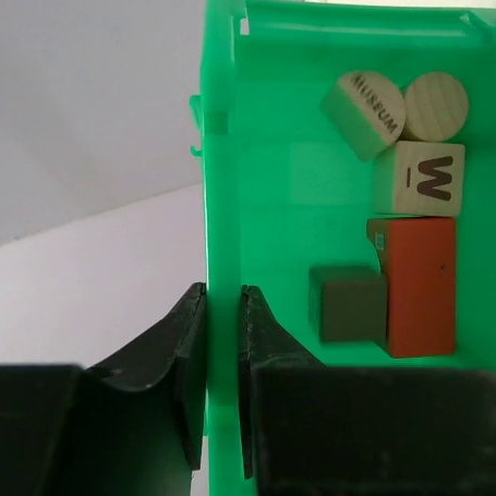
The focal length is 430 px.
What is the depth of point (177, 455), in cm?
6.1
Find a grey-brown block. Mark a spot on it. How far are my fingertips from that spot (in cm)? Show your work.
Where the fingertips would meet: pixel (227, 293), depth ~ 14.9 cm
Grey-brown block: pixel (346, 294), depth ~ 18.9 cm
Forward = object depth - fingertip depth = 18.9 - 14.9 = 4.0 cm
Right of the fingertips ~ 5.1 cm
Down from the fingertips ~ 0.5 cm
Total distance = sqrt(forward**2 + right**2 + down**2) = sqrt(4.0**2 + 5.1**2 + 0.5**2) = 6.5 cm
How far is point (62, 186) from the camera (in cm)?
62.1
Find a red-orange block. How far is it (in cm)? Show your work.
Location: (416, 246)
Edges: (411, 218), (411, 357)
Apparent size = 357 - 218 = 139 px
Real size ~ 6.2 cm
Distance from the camera = focal length * real size / apparent size = 430 * 6.2 / 139 = 19.2 cm
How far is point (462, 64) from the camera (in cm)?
17.5
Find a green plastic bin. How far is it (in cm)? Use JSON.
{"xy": [288, 192], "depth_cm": 20.3}
